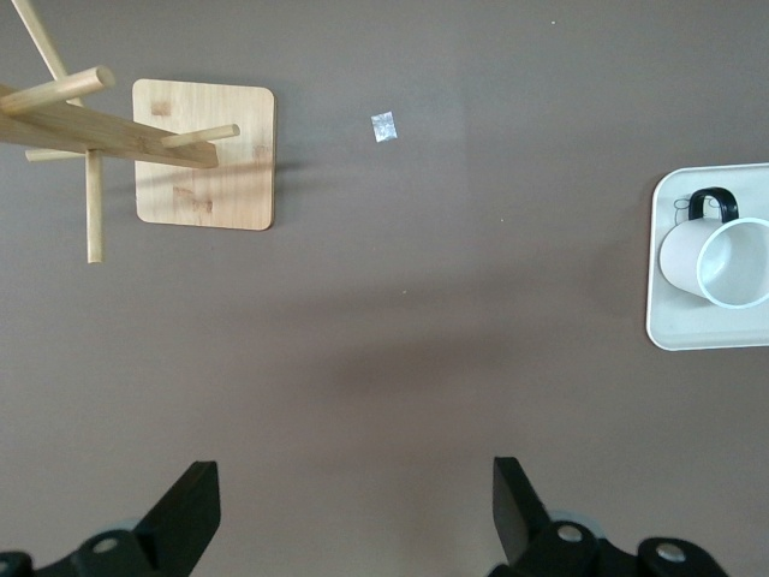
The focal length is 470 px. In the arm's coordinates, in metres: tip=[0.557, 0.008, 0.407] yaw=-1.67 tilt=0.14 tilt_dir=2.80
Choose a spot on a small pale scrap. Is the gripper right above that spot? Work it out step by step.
Small pale scrap: pixel (382, 123)
Where the gripper would land: (390, 270)
Offset right in the picture ≈ -0.006 m
Offset up in the picture ≈ 0.170 m
Picture right, in the arm's axes = (cos(yaw), sin(yaw)) = (cos(-1.67), sin(-1.67)) = (-0.099, -0.995)
Picture up, in the arm's axes = (-sin(yaw), cos(yaw)) = (0.995, -0.099)
Move = offset right × picture right + offset up × picture up = -0.006 × (-0.099, -0.995) + 0.170 × (0.995, -0.099) = (0.170, -0.011) m
Target = tip + move = (0.557, 0.008) + (0.170, -0.011) = (0.727, -0.003) m
Length of the move = √(0.170² + (-0.011)²) = 0.170 m
Lined up (within 0.02 m)? 0.170 ≥ 0.02, so no
